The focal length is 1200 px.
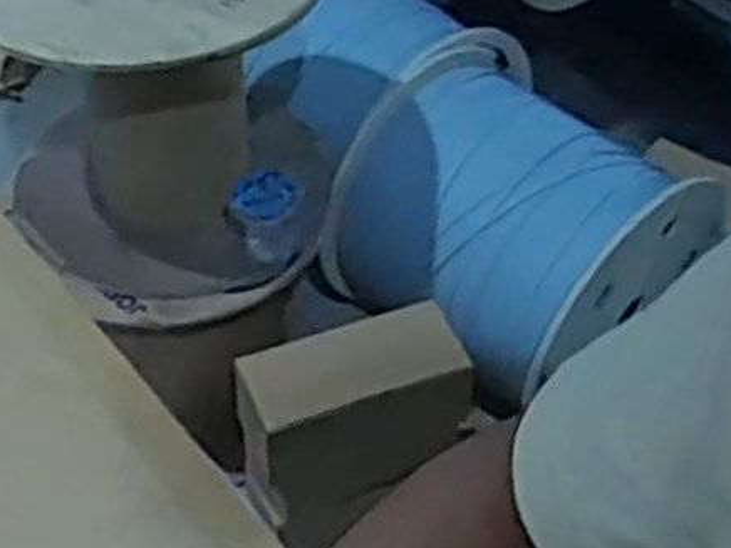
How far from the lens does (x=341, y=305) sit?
4.890 ft

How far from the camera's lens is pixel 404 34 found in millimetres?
1400

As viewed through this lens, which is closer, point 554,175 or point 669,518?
point 669,518

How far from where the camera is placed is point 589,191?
1.274 m

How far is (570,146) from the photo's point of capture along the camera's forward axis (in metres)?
1.307

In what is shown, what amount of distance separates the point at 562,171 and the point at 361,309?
34.2 centimetres

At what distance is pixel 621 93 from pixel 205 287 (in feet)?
2.609

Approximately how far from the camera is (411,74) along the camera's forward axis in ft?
4.470

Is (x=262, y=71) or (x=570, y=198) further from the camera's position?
(x=262, y=71)

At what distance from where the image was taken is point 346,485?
4.025 ft

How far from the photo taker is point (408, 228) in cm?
145.2

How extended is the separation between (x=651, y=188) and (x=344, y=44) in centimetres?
39.6

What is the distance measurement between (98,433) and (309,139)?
865mm

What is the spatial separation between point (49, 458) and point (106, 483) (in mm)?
28

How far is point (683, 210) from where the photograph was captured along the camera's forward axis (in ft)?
4.181

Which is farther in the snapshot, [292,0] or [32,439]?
[292,0]

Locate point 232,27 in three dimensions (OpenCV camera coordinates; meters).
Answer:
(-0.110, -0.204, 1.003)

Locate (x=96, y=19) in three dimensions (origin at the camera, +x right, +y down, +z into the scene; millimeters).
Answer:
(-220, -208, 991)

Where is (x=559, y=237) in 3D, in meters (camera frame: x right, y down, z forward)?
(0.203, -0.039, 1.259)

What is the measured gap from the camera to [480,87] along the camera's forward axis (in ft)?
4.516

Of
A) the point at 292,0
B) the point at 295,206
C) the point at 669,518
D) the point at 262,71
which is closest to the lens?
the point at 669,518

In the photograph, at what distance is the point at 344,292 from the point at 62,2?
580 millimetres

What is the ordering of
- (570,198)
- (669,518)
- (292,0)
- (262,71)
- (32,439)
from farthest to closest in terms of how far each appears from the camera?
(262,71) → (570,198) → (292,0) → (32,439) → (669,518)
